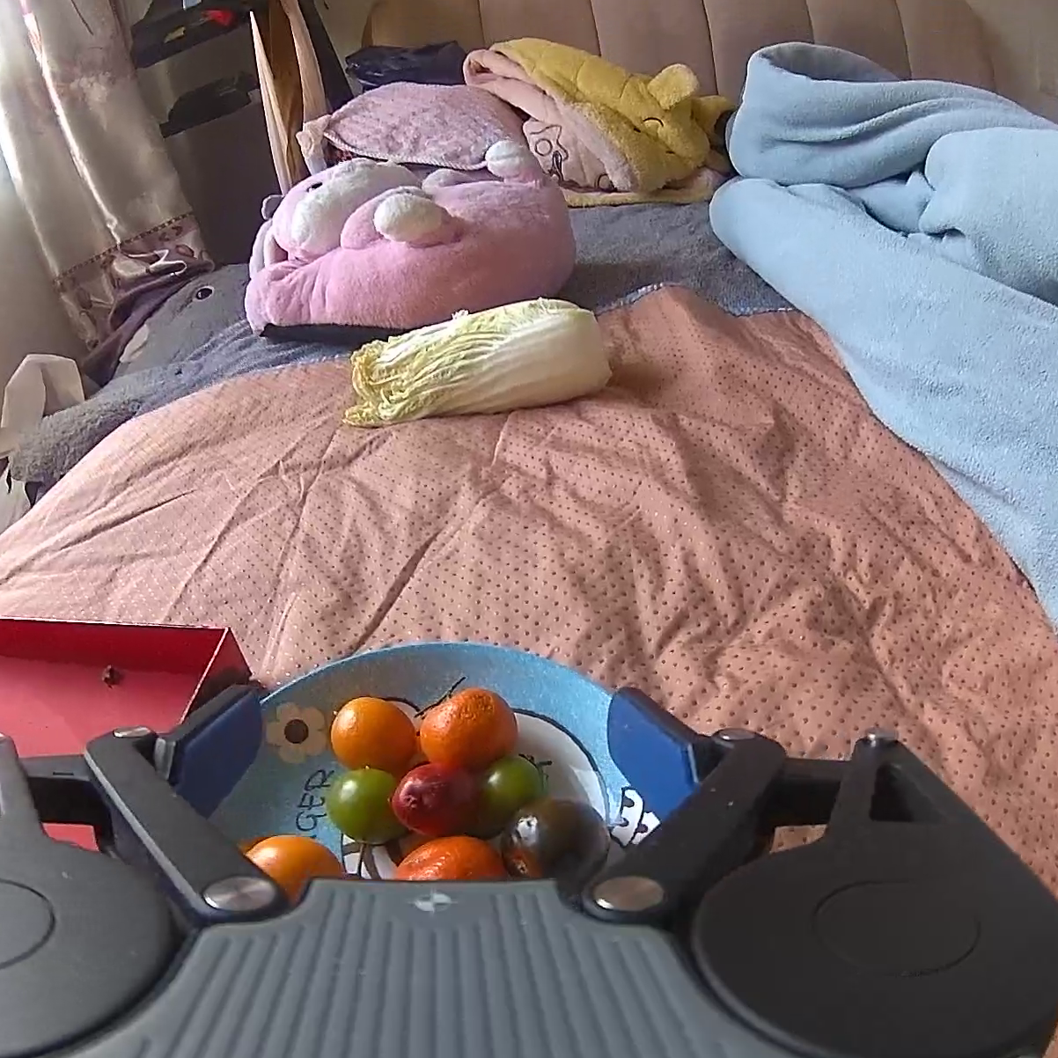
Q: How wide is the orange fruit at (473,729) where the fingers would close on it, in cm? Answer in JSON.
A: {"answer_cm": 3.9}
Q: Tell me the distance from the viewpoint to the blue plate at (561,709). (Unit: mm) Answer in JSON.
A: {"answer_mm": 269}
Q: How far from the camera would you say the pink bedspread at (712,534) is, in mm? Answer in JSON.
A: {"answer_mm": 326}
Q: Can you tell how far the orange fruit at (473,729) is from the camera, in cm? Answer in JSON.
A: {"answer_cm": 24.9}
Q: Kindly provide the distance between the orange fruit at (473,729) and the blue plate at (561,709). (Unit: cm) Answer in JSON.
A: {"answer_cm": 4.3}
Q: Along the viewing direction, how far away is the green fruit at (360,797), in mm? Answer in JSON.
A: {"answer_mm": 240}
